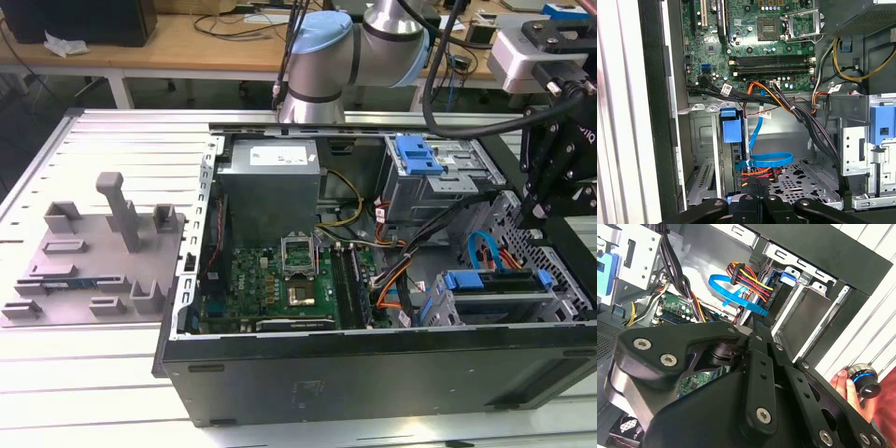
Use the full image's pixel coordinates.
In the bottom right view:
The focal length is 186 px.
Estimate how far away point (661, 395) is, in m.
0.067
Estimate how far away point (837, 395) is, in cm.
10.2
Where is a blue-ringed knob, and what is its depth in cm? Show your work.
Position in the image: (864, 380)
Endpoints: (854, 385), (877, 373)
Size in the image = √((877 − 854)² + (385 − 373)²) = 26 px
Real size ≈ 5.9 cm
Distance from the camera = focal length × real size ÷ size in the image = 186 × 5.9 ÷ 26 = 42.2 cm
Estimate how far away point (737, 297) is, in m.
0.203
